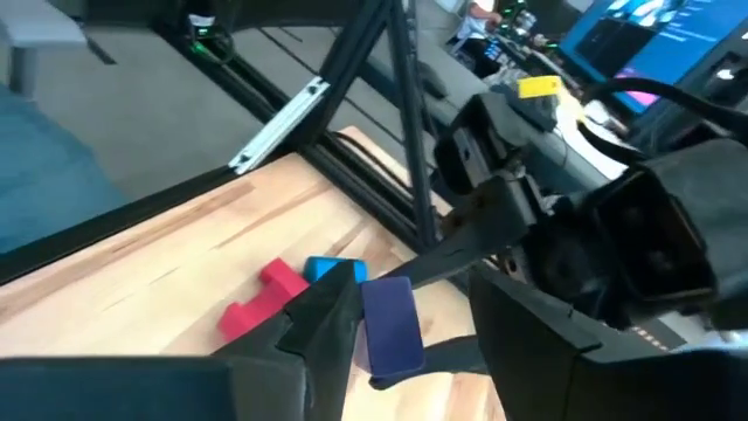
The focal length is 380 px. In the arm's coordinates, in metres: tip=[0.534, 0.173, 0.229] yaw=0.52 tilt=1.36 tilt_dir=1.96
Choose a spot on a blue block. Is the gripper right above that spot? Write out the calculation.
Blue block: at (390, 316)
Going straight down, the gripper lands at: (416, 277)
Error right in the picture: about -0.005 m
Error up in the picture: about -0.012 m
Picture right, in the arm's axes = (cos(yaw), sin(yaw)) = (cos(0.52), sin(0.52)) = (0.868, 0.497)
Picture up, in the arm's axes = (-sin(yaw), cos(yaw)) = (-0.497, 0.868)
Move = error right * picture right + error up * picture up = -0.005 * (0.868, 0.497) + (-0.012) * (-0.497, 0.868) = (0.002, -0.013) m
New position = tip + move = (0.534, 0.173) + (0.002, -0.013) = (0.536, 0.160) m
Length of the move = sqrt(0.002^2 + (-0.013)^2) = 0.013 m
Lined up (within 0.02 m)? 0.013 < 0.02, so yes
